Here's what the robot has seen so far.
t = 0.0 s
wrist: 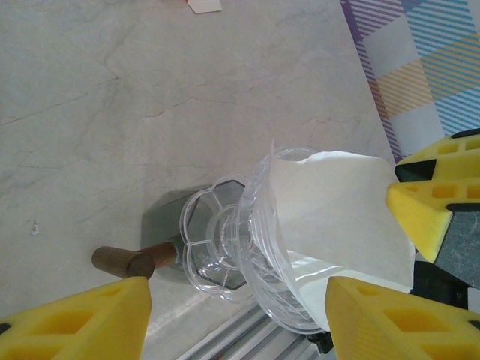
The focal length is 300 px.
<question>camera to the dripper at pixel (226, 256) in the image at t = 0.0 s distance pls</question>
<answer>21.0 centimetres</answer>
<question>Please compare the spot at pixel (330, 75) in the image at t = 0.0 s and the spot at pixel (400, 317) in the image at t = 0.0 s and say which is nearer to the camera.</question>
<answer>The spot at pixel (400, 317) in the image at t = 0.0 s</answer>
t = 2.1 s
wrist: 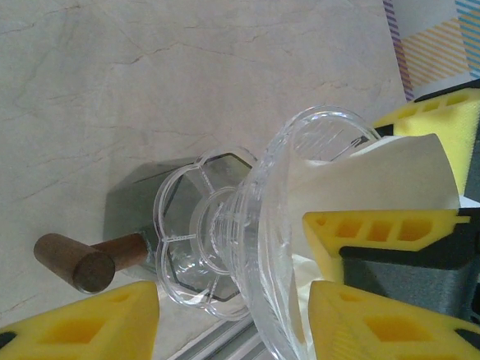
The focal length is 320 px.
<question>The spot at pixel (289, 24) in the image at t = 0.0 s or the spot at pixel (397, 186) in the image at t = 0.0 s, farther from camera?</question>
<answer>The spot at pixel (289, 24) in the image at t = 0.0 s</answer>
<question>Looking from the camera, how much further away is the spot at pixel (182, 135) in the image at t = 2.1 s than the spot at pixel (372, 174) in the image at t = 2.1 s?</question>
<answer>13.4 centimetres</answer>
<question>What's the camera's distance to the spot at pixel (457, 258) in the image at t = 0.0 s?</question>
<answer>13.4 centimetres</answer>
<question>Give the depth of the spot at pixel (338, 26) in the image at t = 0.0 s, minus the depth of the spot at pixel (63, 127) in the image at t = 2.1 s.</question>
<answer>32.9 centimetres</answer>
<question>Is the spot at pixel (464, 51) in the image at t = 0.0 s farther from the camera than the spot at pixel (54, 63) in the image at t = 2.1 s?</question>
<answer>Yes</answer>
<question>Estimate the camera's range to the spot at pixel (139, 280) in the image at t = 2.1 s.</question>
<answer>24.7 centimetres</answer>
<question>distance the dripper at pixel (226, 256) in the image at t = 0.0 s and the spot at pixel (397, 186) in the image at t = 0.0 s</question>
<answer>11.9 centimetres</answer>
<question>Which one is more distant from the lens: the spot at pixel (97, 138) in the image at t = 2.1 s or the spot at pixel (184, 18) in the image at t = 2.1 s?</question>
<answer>The spot at pixel (184, 18) in the image at t = 2.1 s</answer>
